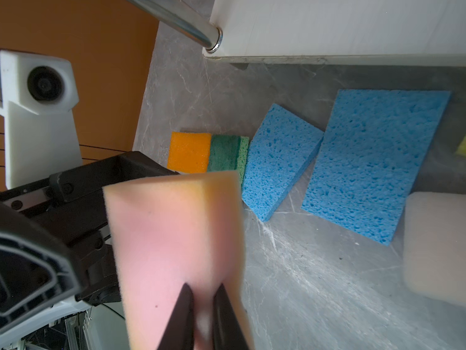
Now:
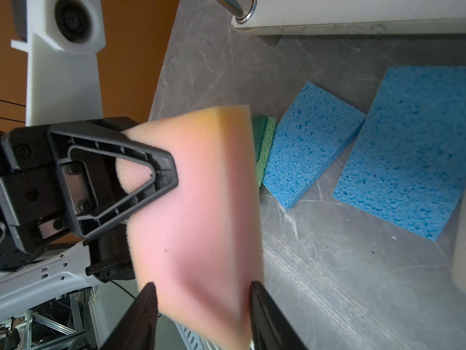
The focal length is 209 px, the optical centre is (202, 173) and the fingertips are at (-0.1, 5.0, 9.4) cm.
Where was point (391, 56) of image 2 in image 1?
[341, 79]
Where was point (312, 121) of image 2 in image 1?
[280, 139]
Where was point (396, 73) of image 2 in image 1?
[345, 95]
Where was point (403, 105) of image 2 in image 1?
[352, 124]
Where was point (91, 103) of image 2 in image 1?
[68, 154]
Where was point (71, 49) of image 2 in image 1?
[46, 111]
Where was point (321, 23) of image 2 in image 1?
[276, 55]
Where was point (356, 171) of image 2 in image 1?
[319, 184]
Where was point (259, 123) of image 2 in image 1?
[233, 142]
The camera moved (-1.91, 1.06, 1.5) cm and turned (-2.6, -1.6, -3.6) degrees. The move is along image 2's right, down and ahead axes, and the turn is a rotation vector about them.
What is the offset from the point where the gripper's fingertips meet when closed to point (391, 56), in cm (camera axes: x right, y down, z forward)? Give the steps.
Same point in image 1: (341, 79)
Lens distortion: small
Corrected for the turn = (341, 79) rotated by (2.6, 1.6, 3.6) degrees = (359, 75)
Parallax in x = 359 - 391 = -32 px
Pixels from centre = 359 - 202 = 157 px
Depth = (focal length × move right - pixels from centre × move ahead) / parallax = (209 × (-1.91) - 157 × 1.5) / (-32) = (-399.19 - 235.5) / (-32) = -634.69 / (-32) = 19.8 cm
Right of the camera ≈ 18.0 cm
Down from the camera ≈ -10.4 cm
From the fingertips = (right, down, depth) - fingertips = (18.0, -10.4, 19.8) - (-0.1, 5.0, 9.4) = (18.1, -15.4, 10.4) cm
If I closed now, would that point be between the fingertips? no
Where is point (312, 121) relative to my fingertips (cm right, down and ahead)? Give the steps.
Same point in image 1: (280, 139)
Lens distortion: small
Corrected for the turn = (280, 139) rotated by (2.6, 1.6, 3.6) degrees = (290, 134)
Parallax in x = 290 - 312 = -22 px
Pixels from centre = 290 - 202 = 88 px
Depth = (focal length × move right - pixels from centre × move ahead) / parallax = (209 × (-1.91) - 88 × 1.5) / (-22) = (-399.19 - 132) / (-22) = -531.19 / (-22) = 24.1 cm
Right of the camera ≈ 12.8 cm
Down from the camera ≈ -5.6 cm
From the fingertips = (right, down, depth) - fingertips = (12.8, -5.6, 24.1) - (-0.1, 5.0, 9.4) = (12.9, -10.6, 14.7) cm
If I closed now, would that point be between the fingertips? no
